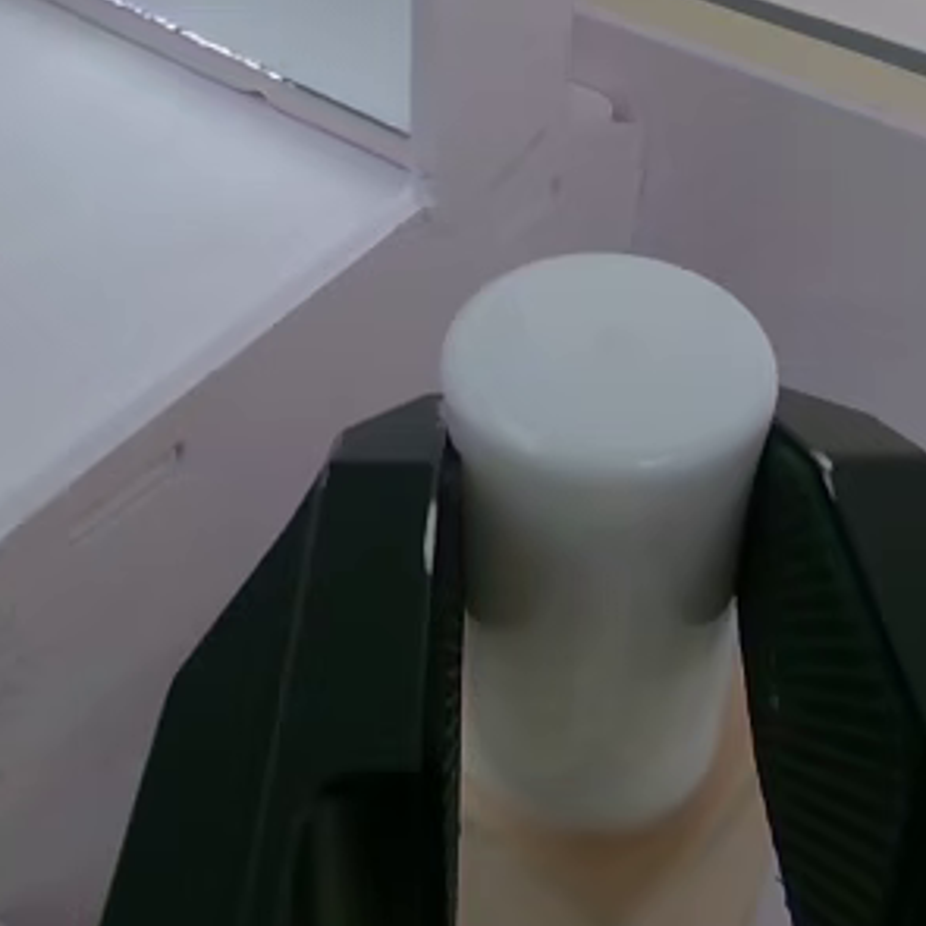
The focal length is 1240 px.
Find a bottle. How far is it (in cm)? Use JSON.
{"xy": [607, 510], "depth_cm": 8.2}
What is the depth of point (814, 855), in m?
0.073
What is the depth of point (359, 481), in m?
0.078
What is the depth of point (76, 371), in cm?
16.5
